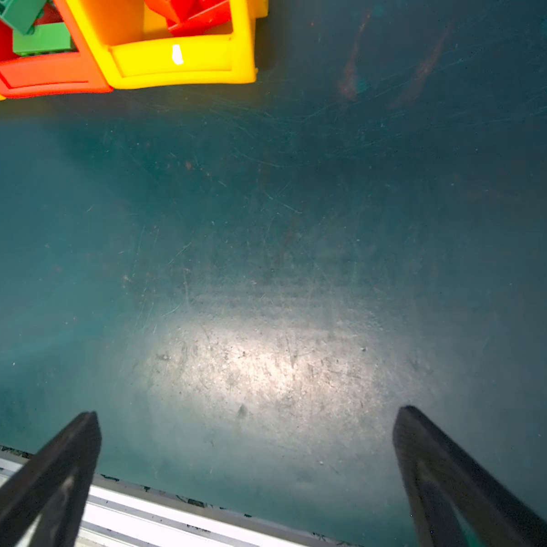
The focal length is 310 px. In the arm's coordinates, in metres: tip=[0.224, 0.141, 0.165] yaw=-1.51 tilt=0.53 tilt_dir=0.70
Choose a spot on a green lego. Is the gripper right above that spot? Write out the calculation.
Green lego: pixel (49, 38)
Where the gripper would land: (294, 315)
Error right in the image ~ -0.197 m
Error up in the image ~ 0.212 m
Image right, in the arm's axes = (cos(yaw), sin(yaw)) = (cos(-1.51), sin(-1.51)) = (0.061, -0.998)
Image up, in the arm's axes = (-sin(yaw), cos(yaw)) = (0.998, 0.061)
Move = error right * image right + error up * image up = -0.197 * (0.061, -0.998) + 0.212 * (0.998, 0.061) = (0.200, 0.210) m
New position = tip + move = (0.224, 0.141) + (0.200, 0.210) = (0.424, 0.351) m
Distance to move = sqrt(0.200**2 + 0.210**2) = 0.290 m
Lined up (within 0.02 m)? 0.290 >= 0.02, so no
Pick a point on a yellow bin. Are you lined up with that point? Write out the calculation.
Yellow bin: pixel (141, 58)
Where the gripper would land: (294, 315)
Error right in the image ~ -0.104 m
Error up in the image ~ 0.178 m
Image right, in the arm's axes = (cos(yaw), sin(yaw)) = (cos(-1.51), sin(-1.51)) = (0.061, -0.998)
Image up, in the arm's axes = (-sin(yaw), cos(yaw)) = (0.998, 0.061)
Move = error right * image right + error up * image up = -0.104 * (0.061, -0.998) + 0.178 * (0.998, 0.061) = (0.171, 0.115) m
New position = tip + move = (0.224, 0.141) + (0.171, 0.115) = (0.395, 0.256) m
Distance to move = sqrt(0.171**2 + 0.115**2) = 0.206 m
Lined up (within 0.02 m)? 0.206 >= 0.02, so no
